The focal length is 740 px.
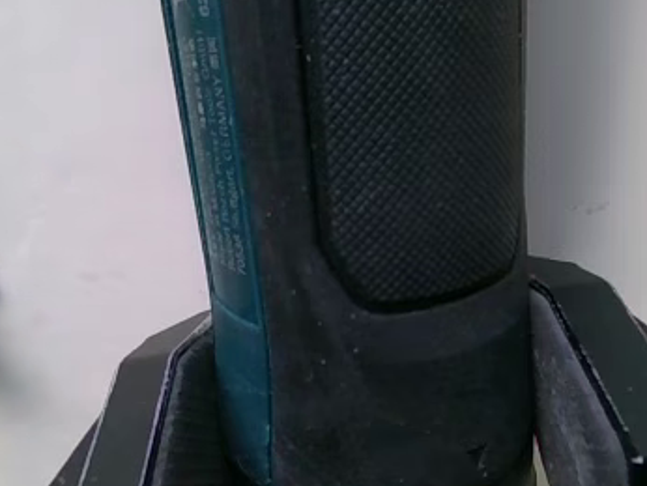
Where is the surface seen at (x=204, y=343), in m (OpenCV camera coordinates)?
(-0.014, 0.011, 0.083)

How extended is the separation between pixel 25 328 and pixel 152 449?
0.065 metres

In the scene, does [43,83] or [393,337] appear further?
[43,83]

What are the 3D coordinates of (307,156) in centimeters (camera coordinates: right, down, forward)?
(-0.1, -0.8, 6.7)

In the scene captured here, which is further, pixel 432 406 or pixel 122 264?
pixel 122 264

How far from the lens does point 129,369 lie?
79 millimetres

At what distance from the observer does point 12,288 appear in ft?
0.390

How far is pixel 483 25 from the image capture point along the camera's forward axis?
6.8 centimetres

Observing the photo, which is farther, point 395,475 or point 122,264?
point 122,264

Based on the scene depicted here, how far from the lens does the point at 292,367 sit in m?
0.073

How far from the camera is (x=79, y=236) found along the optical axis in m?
0.113

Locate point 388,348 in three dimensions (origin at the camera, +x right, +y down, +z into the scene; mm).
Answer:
(6, 11, 72)

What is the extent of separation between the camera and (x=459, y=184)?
2.78 inches

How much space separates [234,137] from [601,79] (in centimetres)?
4.9

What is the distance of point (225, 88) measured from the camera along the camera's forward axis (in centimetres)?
6.7

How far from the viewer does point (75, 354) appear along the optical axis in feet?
0.398

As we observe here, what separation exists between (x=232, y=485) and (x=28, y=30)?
0.068 meters

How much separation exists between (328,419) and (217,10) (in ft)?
0.134

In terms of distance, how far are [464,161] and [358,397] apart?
0.084 feet

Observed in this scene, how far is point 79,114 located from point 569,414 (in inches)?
3.01

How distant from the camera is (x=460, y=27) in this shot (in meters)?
0.067
